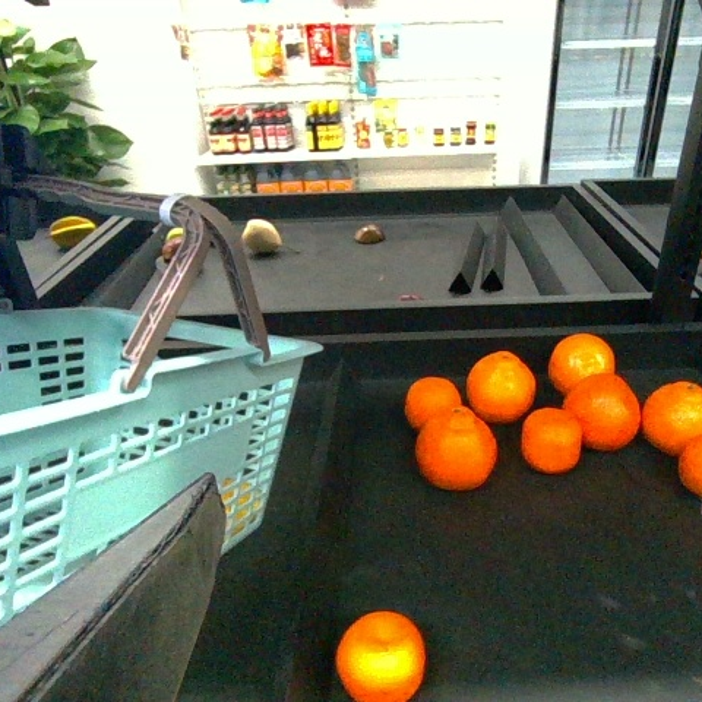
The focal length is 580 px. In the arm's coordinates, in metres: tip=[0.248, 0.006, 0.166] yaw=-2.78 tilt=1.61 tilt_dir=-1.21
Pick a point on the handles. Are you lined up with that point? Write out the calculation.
Handles: at (177, 287)
Spot straight below the gripper: below the picture
Offset right in the picture ≈ -0.139 m
Offset up in the picture ≈ 0.234 m
Picture right, in the arm's axes = (cos(yaw), sin(yaw)) = (cos(-2.78), sin(-2.78)) = (-0.935, -0.354)
Picture up, in the arm's axes = (-sin(yaw), cos(yaw)) = (0.354, -0.935)
Move = offset right · picture right + offset up · picture up = -0.139 · (-0.935, -0.354) + 0.234 · (0.354, -0.935) = (0.213, -0.170) m
New position = tip + move = (0.248, 0.006) + (0.213, -0.170) = (0.461, -0.164) m
Distance to move = √(0.213² + (-0.170)²) = 0.273 m
Lined up (within 0.02 m)? 0.273 ≥ 0.02, so no
